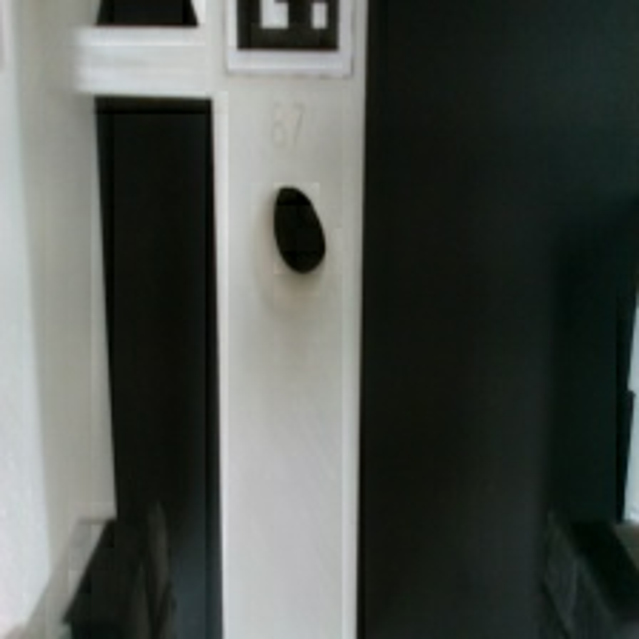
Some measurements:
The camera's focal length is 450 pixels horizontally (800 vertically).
**Is there a long white bar in view? Return JSON.**
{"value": true}

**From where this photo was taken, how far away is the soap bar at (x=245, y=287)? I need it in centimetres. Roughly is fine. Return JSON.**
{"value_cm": null}

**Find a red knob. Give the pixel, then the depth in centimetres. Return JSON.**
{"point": null, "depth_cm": null}

**So how far away from us is the spot at (x=21, y=409) in this picture? I need it in centimetres. Roughly is fine. Return JSON.**
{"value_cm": 10}

